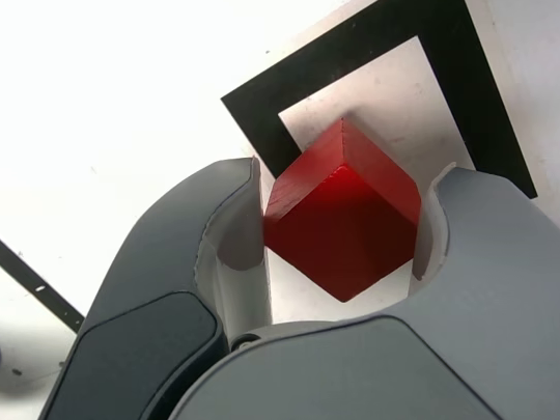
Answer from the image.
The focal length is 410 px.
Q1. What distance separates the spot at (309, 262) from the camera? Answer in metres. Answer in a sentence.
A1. The camera sees the spot at (309, 262) at a depth of 0.131 metres.

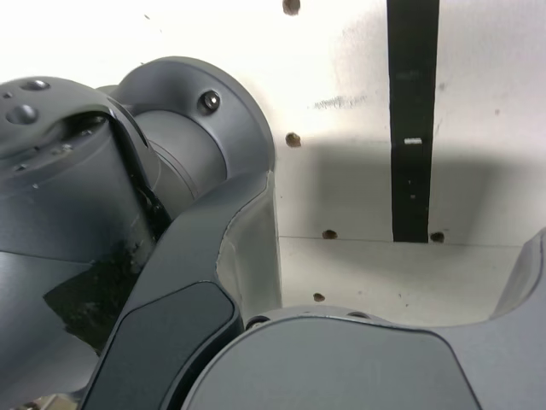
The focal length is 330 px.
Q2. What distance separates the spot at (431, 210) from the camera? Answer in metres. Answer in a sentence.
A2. The camera sees the spot at (431, 210) at a depth of 0.189 metres.

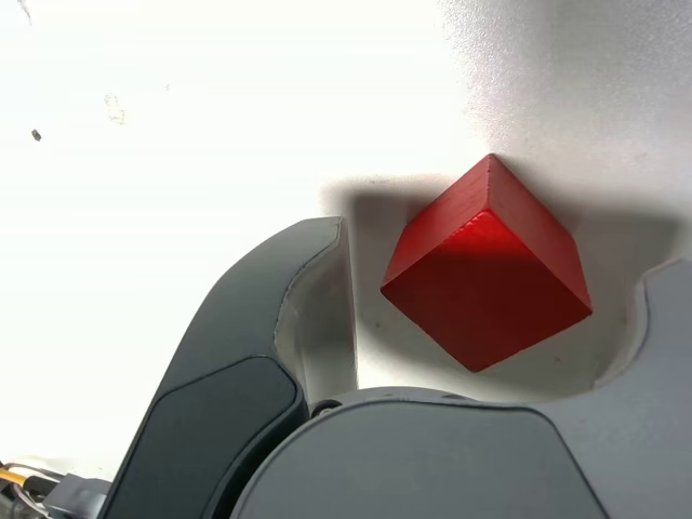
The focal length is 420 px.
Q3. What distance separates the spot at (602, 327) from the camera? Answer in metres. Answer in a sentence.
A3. The camera sees the spot at (602, 327) at a depth of 0.150 metres.

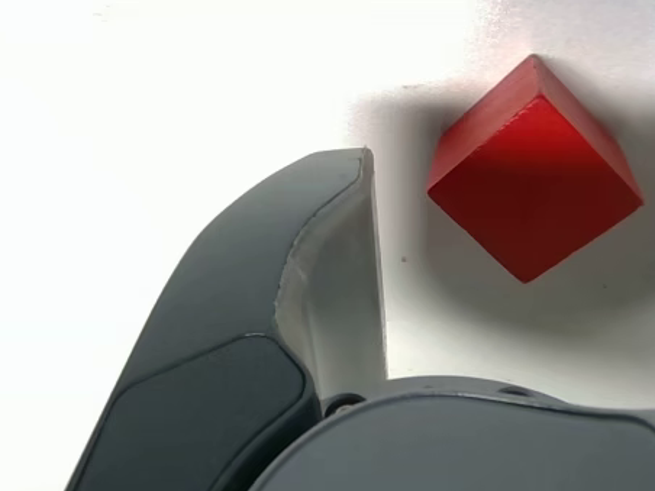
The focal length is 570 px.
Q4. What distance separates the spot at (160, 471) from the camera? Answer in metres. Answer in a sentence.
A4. The camera sees the spot at (160, 471) at a depth of 0.064 metres.

